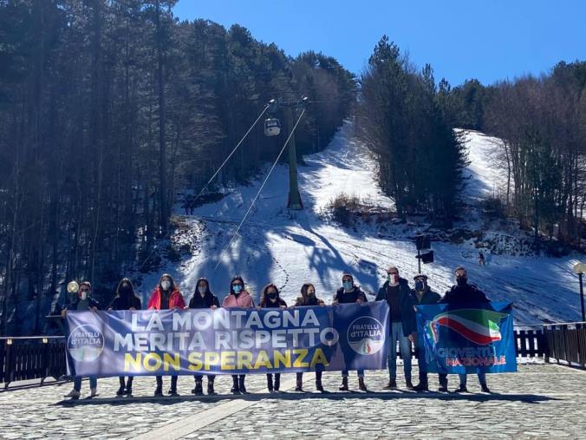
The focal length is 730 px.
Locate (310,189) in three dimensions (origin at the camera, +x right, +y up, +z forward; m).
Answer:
(1.51, 2.57, 62.12)

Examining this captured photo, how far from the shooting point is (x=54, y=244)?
3672 cm

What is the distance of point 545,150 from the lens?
158ft

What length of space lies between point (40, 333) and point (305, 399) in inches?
985

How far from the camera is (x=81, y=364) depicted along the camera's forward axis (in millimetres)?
12820

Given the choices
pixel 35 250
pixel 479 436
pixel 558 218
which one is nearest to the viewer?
pixel 479 436

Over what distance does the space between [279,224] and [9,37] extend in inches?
814

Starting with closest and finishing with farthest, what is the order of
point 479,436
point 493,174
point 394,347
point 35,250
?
point 479,436 → point 394,347 → point 35,250 → point 493,174

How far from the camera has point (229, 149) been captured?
69938 mm

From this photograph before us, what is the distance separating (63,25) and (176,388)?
30.4m

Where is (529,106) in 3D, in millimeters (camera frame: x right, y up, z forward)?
(17443, 8385, 54125)

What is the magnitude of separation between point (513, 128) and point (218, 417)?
4944cm

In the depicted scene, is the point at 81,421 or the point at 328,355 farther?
the point at 328,355

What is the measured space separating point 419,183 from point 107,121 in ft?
73.0

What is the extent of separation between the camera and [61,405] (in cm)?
1138

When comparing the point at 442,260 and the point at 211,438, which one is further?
the point at 442,260

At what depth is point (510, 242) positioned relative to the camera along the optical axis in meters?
47.2

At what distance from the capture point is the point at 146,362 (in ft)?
42.1

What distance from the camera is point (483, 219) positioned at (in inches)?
2004

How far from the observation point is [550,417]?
8695 mm

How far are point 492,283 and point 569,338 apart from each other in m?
21.0

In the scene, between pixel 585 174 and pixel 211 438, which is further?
pixel 585 174

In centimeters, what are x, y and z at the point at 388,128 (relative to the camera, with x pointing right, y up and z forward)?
(684, 657, 5238)
